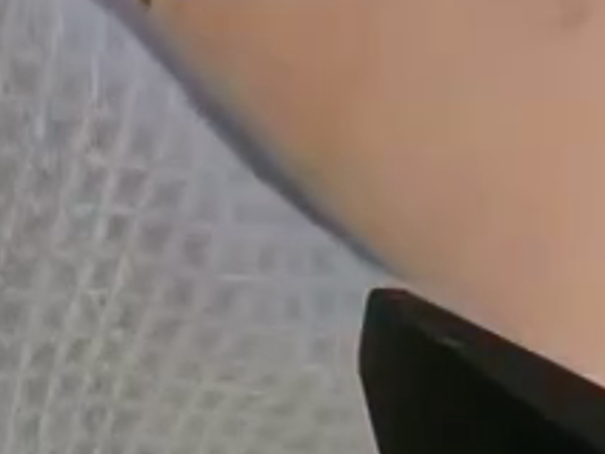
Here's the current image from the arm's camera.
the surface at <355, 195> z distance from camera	187 millimeters.
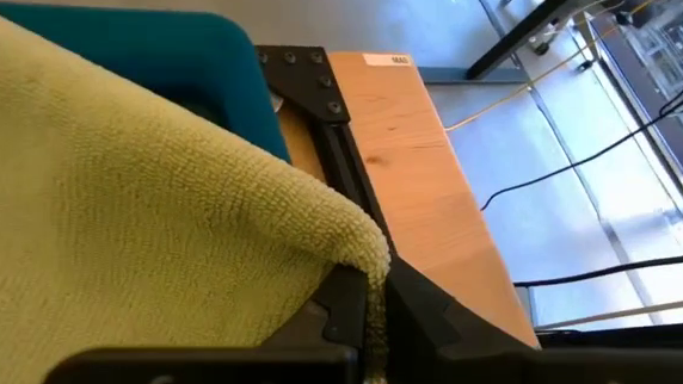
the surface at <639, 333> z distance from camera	447 millimeters.
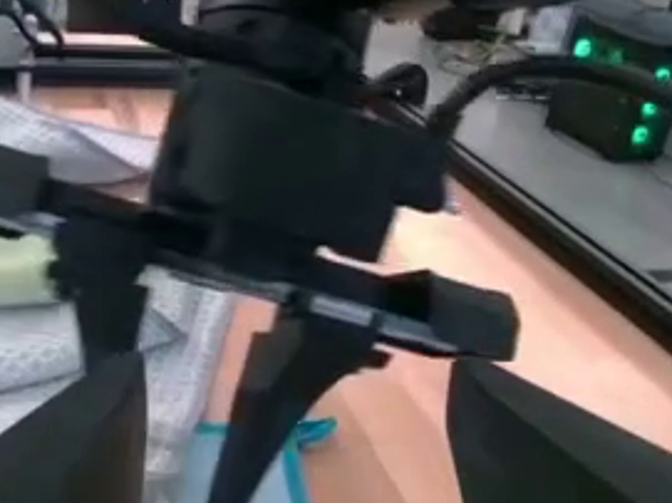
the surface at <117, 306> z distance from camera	230 millimeters.
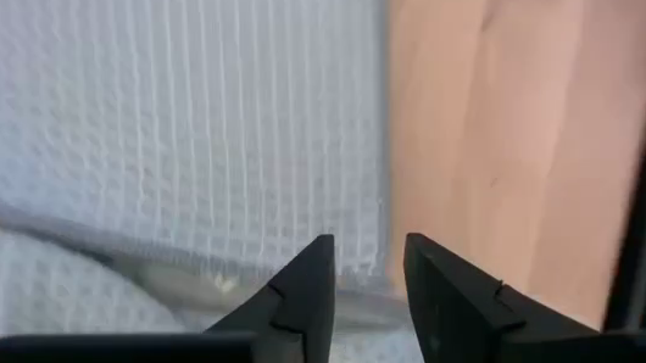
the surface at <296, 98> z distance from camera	164 millimeters.
